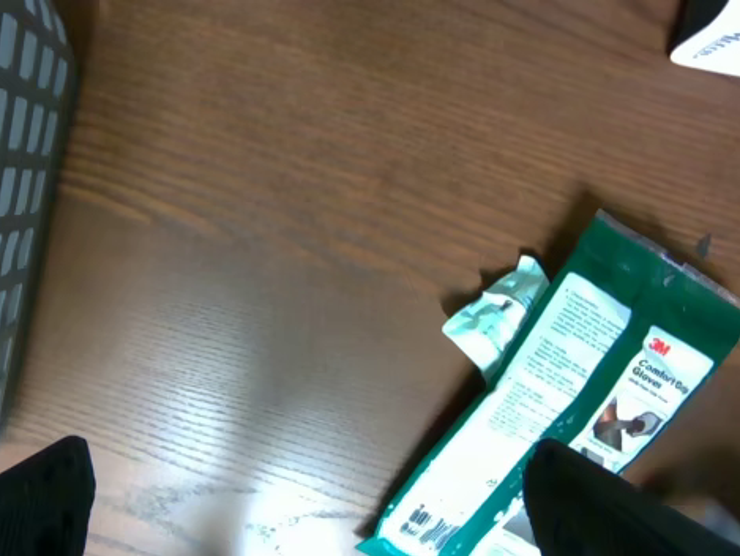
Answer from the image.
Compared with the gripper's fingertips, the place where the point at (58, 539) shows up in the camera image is lower.
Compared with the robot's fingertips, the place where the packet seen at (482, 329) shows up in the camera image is higher.
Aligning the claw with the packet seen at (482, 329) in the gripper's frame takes 125 millimeters right and 114 millimeters down.
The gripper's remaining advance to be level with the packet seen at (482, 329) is 239 millimeters.
